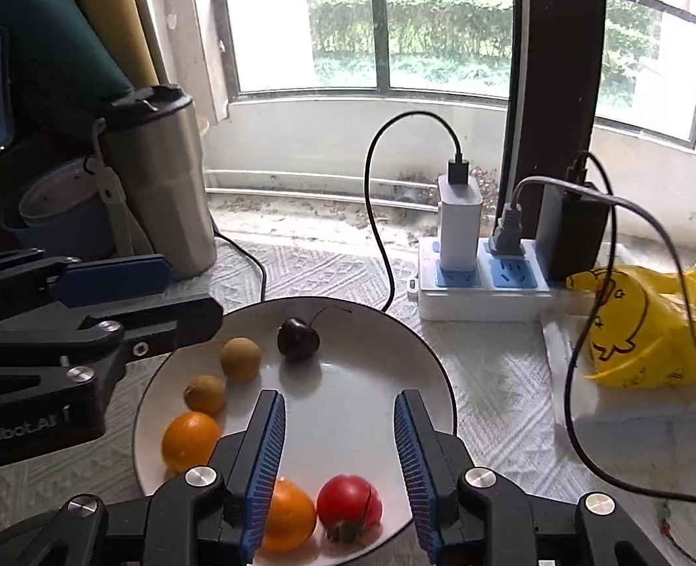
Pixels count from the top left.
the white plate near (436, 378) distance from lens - 8.5 inches
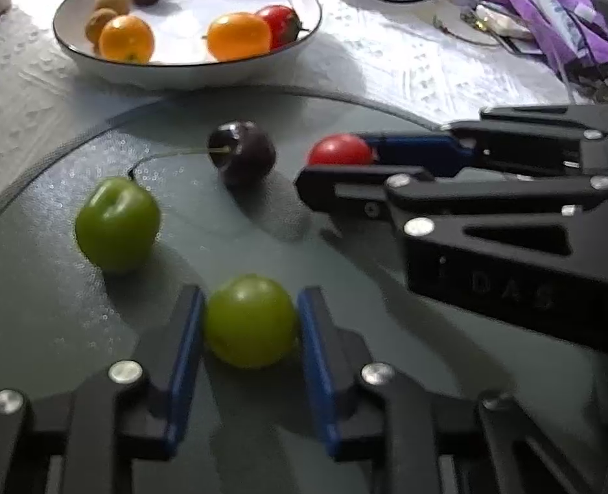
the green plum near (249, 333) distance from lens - 4.3 inches
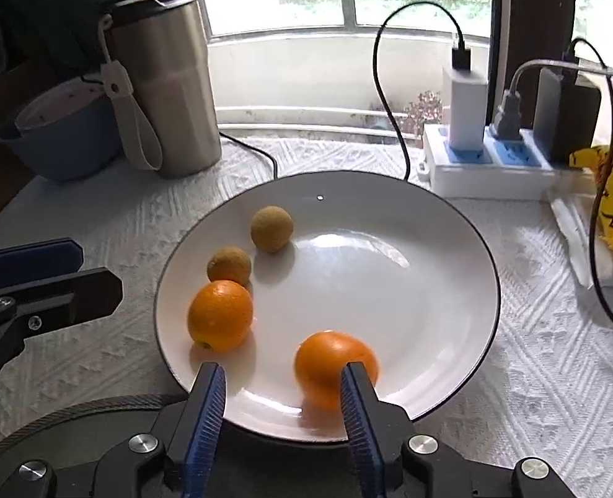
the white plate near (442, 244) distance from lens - 8.4 inches
